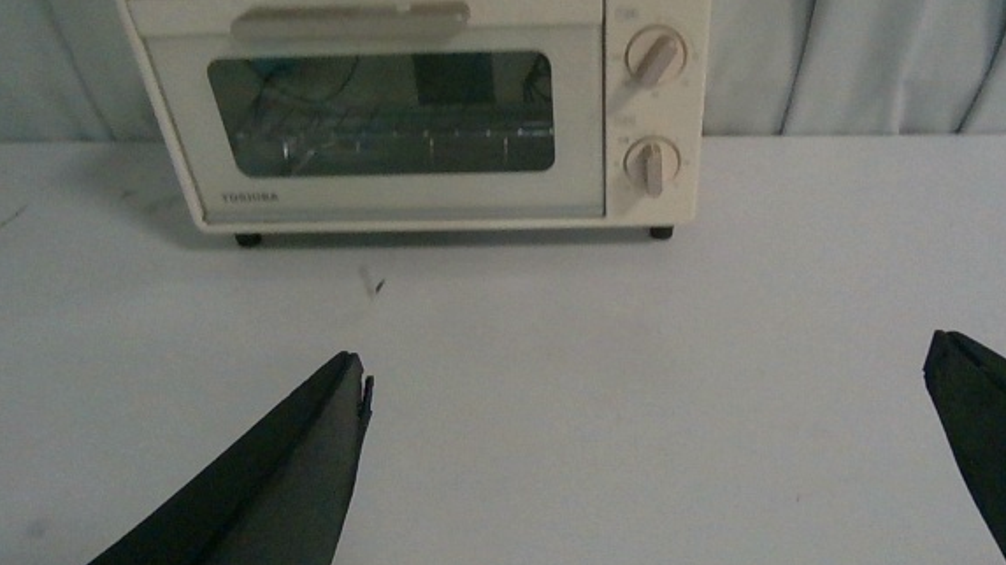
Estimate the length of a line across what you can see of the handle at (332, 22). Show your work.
Actual span ≈ 14.4 cm
Edges: (232, 25), (467, 18)
Span in pixels = sqrt((467 - 232)^2 + (25 - 18)^2) = 235 px
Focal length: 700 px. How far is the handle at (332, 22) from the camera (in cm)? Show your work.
Depth = focal length * actual span / span in pixels = 700 * 14.4 / 235 = 42.9 cm
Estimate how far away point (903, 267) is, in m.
0.526
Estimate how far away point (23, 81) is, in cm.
62.0
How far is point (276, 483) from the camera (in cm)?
7.4
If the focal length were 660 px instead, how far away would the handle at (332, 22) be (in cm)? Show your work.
Depth = focal length * actual span / span in pixels = 660 * 14.4 / 235 = 40.4 cm
